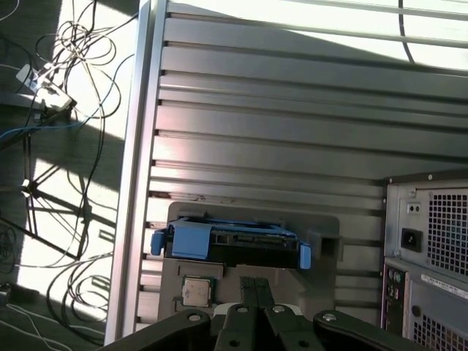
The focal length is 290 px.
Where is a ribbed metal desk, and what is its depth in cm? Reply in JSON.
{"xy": [293, 110], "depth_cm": 38.2}
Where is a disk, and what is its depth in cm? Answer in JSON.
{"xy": [229, 245], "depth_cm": 21.7}
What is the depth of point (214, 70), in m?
0.38
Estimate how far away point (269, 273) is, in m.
0.36
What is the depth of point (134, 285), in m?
0.37
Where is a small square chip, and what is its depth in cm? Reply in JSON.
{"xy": [194, 289], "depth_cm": 34.7}
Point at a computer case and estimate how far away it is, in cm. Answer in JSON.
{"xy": [431, 240], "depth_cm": 30.2}
